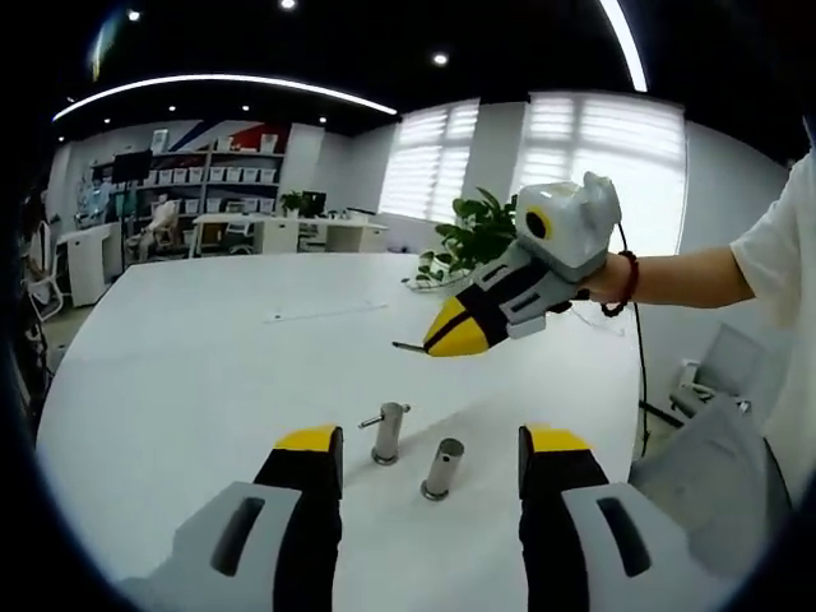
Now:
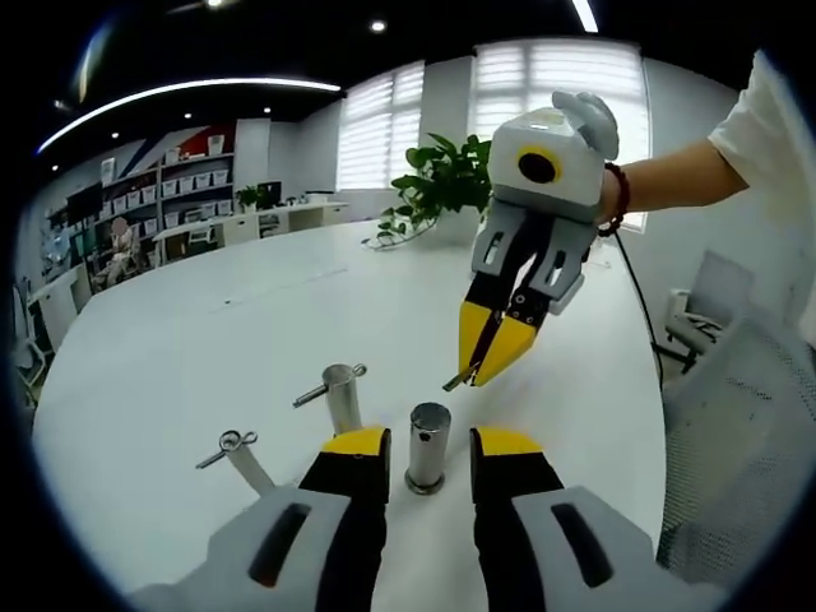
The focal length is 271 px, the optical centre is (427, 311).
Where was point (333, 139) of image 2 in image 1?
[383, 161]
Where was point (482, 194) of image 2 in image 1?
hidden
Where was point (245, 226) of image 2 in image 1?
[285, 230]
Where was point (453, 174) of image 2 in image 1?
[493, 230]
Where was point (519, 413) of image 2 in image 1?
[511, 456]
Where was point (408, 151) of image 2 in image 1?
[456, 199]
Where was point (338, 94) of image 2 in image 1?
[393, 118]
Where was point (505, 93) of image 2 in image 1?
[553, 145]
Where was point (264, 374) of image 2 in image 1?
[315, 391]
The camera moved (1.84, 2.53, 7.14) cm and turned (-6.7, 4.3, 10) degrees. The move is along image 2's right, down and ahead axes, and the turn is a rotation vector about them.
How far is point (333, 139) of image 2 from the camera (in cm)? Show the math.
Same point in image 1: (383, 161)
Lens distortion: too large to triangulate
Estimated depth ≈ 362.1 cm
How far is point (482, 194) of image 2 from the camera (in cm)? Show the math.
Same point in image 1: hidden, so can't triangulate
Estimated depth ≈ 72.5 cm
